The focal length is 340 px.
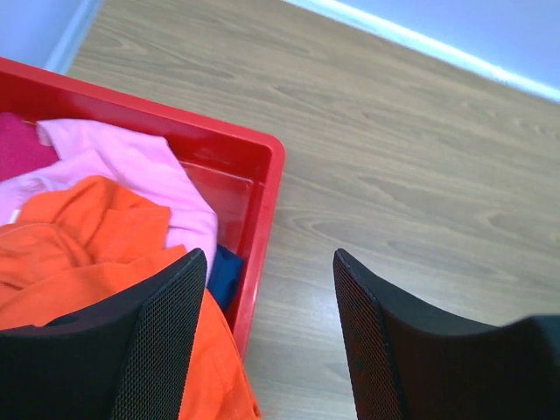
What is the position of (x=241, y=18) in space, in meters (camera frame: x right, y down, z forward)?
(-0.054, -0.261, 0.454)

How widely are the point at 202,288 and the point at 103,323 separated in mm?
74

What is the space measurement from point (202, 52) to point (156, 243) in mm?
266

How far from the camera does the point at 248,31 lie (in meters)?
0.451

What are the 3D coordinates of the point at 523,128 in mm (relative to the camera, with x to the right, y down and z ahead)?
(366, -130, 514)

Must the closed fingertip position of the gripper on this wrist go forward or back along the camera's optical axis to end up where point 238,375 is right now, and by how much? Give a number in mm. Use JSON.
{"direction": "forward", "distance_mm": 94}

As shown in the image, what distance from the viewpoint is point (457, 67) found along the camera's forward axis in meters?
0.518

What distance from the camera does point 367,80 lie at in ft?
1.546

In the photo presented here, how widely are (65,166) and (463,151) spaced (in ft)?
1.573

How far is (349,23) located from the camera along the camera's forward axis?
0.494 metres

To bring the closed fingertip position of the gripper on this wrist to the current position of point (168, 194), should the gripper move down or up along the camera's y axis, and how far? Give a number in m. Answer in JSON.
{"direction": "up", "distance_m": 0.038}

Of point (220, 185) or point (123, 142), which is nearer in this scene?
point (123, 142)

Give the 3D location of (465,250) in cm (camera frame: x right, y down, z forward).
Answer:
(23.3, 4.6, 43.1)

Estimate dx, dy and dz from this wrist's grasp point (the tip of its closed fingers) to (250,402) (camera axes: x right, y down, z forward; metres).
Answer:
(-0.015, 0.111, 0.086)

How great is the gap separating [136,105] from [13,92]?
107 mm

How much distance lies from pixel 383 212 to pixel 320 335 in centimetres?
16.6

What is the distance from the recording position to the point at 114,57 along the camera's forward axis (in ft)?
1.307

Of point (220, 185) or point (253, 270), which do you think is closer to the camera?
point (253, 270)

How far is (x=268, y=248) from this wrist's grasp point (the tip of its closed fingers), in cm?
22.7

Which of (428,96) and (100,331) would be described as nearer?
(100,331)

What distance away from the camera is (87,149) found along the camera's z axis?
12.28 inches

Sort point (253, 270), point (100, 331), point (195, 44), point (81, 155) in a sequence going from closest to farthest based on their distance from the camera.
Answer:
point (100, 331), point (253, 270), point (81, 155), point (195, 44)

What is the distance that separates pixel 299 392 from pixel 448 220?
0.278 m

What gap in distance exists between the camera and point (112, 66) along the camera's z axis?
39.5cm

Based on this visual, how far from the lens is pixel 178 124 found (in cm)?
31.3

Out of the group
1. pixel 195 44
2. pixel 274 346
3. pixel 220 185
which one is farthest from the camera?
pixel 195 44

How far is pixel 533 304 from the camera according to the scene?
431 millimetres
